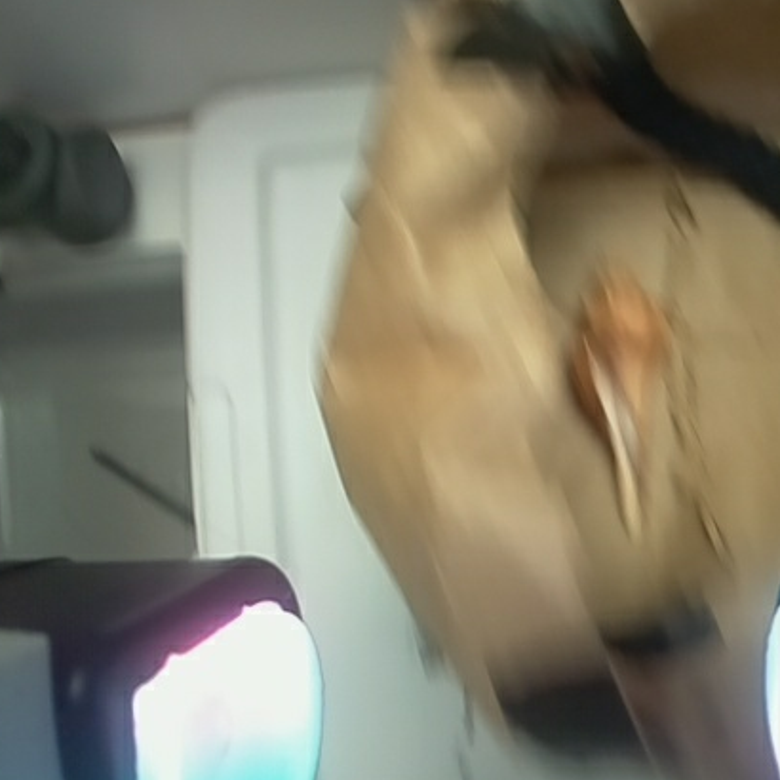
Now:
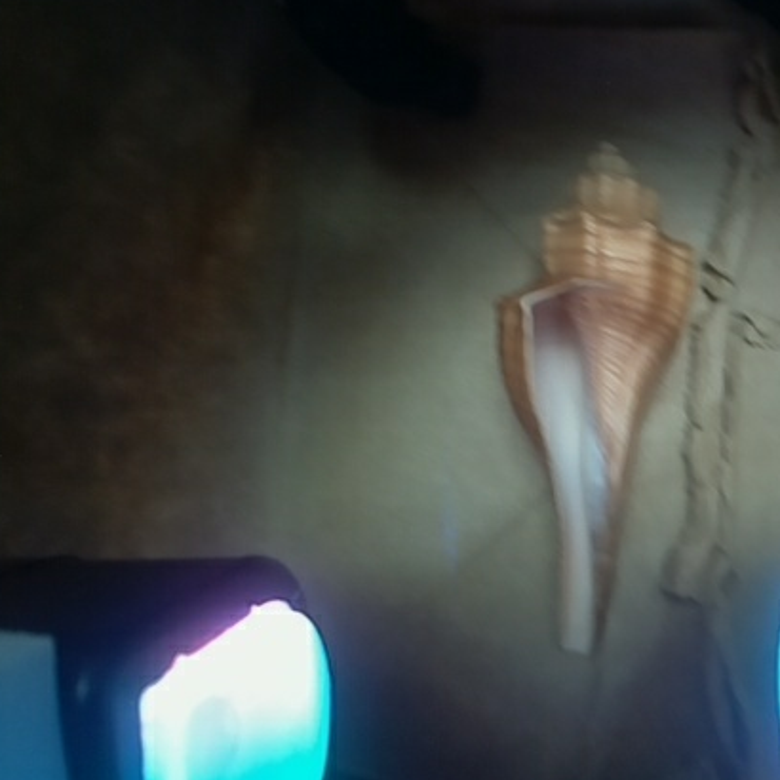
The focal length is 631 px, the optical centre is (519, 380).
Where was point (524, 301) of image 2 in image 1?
[579, 343]
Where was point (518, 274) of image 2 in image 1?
[557, 323]
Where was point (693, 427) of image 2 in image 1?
[671, 392]
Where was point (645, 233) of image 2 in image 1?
[638, 299]
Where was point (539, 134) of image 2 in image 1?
[554, 238]
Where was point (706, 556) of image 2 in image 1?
[691, 462]
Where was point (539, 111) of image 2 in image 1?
[551, 225]
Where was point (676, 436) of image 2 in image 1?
[663, 399]
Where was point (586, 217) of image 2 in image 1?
[608, 296]
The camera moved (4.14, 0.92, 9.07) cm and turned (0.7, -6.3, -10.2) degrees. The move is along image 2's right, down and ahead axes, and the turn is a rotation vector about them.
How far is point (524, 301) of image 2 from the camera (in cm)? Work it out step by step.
Same point in image 1: (579, 343)
Lens distortion: small
With the camera's turn undone = (579, 343) rotated by (-0.7, 6.3, 10.2) degrees = (655, 368)
Parallax in x = 655 − 524 = 131 px
Pixels from centre = 655 − 519 = 136 px
Depth = (focal length × move right − pixels from centre × move ahead) / parallax = (631 × 4.14 − 136 × 9.07) / 131 = (2612.34 − 1233.52) / 131 = 1378.82 / 131 = 10.5 cm
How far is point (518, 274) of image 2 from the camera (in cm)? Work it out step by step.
Same point in image 1: (557, 323)
Lens distortion: small
With the camera's turn undone = (557, 323) rotated by (-0.7, 6.3, 10.2) degrees = (636, 344)
Parallax in x = 636 − 518 = 118 px
Pixels from centre = 636 − 519 = 117 px
Depth = (focal length × move right − pixels from centre × move ahead) / parallax = (631 × 4.14 − 117 × 9.07) / 118 = (2612.34 − 1061.19) / 118 = 1551.15 / 118 = 13.1 cm
